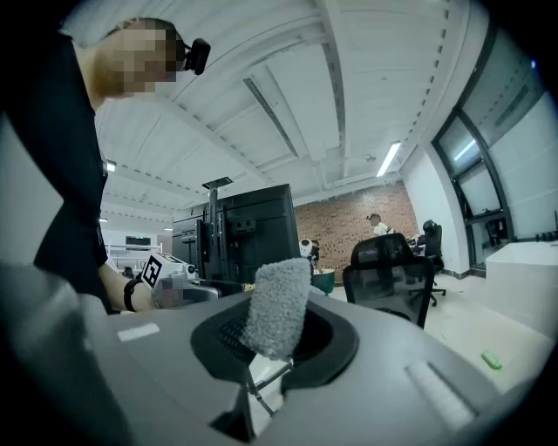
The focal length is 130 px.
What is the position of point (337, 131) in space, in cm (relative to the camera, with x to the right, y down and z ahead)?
(79.3, -127.1, 152.7)

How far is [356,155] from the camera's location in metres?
2.491

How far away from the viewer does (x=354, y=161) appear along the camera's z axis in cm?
268.8

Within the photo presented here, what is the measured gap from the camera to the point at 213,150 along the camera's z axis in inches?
77.03

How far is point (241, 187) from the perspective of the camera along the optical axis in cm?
317.5

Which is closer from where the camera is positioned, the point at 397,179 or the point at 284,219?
the point at 284,219

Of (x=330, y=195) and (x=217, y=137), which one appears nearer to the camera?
(x=217, y=137)

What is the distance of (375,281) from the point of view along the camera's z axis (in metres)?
0.631

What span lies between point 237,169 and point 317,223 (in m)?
2.549

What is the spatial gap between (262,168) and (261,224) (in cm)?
205.1

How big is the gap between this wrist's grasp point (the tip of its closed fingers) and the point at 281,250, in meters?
0.812

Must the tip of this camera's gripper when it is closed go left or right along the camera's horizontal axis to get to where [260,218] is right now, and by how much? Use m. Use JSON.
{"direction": "left", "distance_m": 0.146}

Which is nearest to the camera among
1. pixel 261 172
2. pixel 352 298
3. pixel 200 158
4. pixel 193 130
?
pixel 352 298

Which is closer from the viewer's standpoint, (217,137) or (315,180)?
(217,137)

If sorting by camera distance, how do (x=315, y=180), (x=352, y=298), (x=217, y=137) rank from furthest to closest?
(x=315, y=180)
(x=217, y=137)
(x=352, y=298)

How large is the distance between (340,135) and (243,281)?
256.0 cm

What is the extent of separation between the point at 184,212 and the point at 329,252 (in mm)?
3395

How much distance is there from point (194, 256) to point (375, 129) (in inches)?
127.80

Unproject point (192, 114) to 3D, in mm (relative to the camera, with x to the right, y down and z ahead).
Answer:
(-1169, -1431, 1249)

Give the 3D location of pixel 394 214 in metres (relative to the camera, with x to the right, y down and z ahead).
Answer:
(3.076, -0.210, 2.905)

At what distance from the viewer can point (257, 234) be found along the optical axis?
37.34 inches

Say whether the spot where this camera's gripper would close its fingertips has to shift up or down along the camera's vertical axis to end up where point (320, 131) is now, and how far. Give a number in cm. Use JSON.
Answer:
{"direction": "up", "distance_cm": 128.2}

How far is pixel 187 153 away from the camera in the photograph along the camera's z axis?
186.8cm

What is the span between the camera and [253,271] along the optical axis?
888mm

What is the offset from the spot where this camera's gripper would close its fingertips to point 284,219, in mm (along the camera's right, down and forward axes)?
(36, -71, 844)

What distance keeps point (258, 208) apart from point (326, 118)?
1.421m

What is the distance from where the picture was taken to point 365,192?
3.307 m
